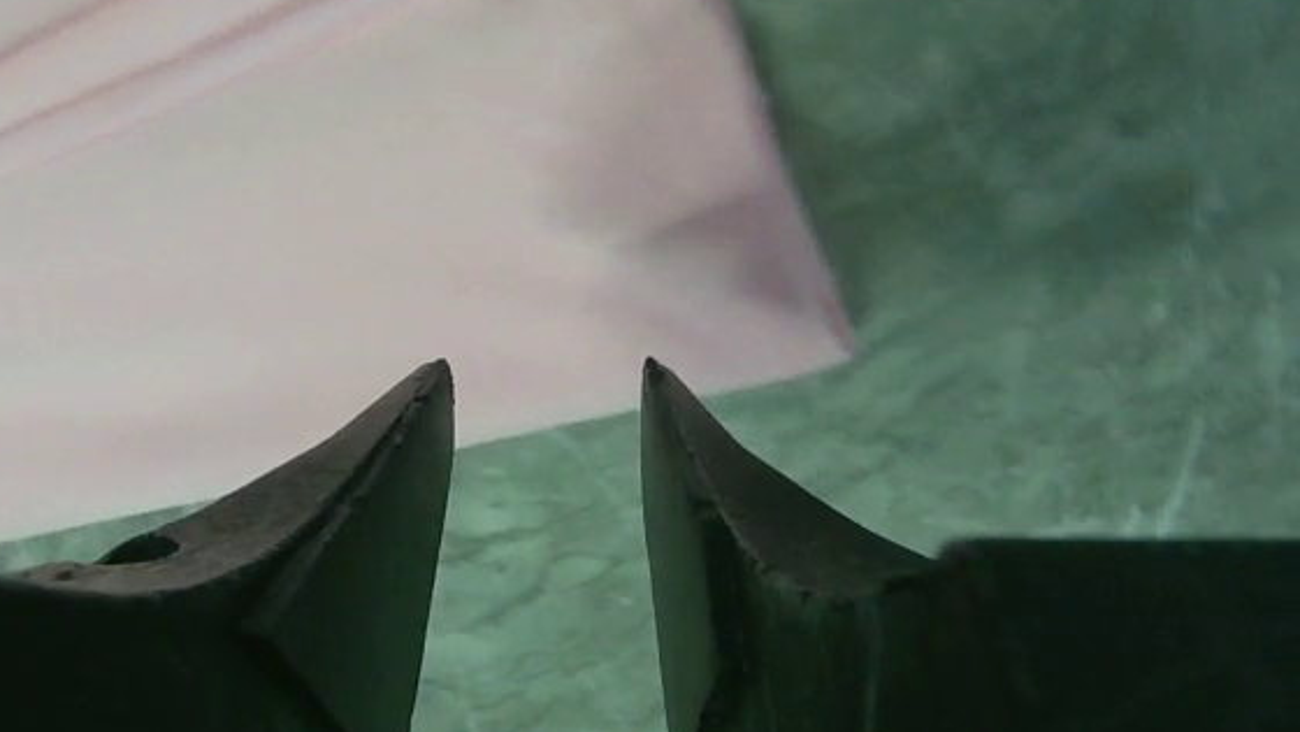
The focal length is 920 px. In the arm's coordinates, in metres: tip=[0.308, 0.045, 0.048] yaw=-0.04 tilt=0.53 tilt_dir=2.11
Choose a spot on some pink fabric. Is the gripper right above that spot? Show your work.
Pink fabric: pixel (270, 66)
Spot straight below the gripper: (613, 284)
Offset right in the picture ≈ -0.074 m
Offset up in the picture ≈ 0.040 m
Picture right, in the arm's axes = (cos(yaw), sin(yaw)) = (cos(-0.04), sin(-0.04)) = (0.999, -0.040)
Picture up, in the arm's axes = (-sin(yaw), cos(yaw)) = (0.040, 0.999)
Move = offset right × picture right + offset up × picture up = -0.074 × (0.999, -0.040) + 0.040 × (0.040, 0.999) = (-0.072, 0.043) m
New position = tip + move = (0.308, 0.045) + (-0.072, 0.043) = (0.236, 0.088) m
Length of the move = √((-0.072)² + 0.043²) = 0.084 m
Lined up (within 0.02 m)? 0.084 ≥ 0.02, so no
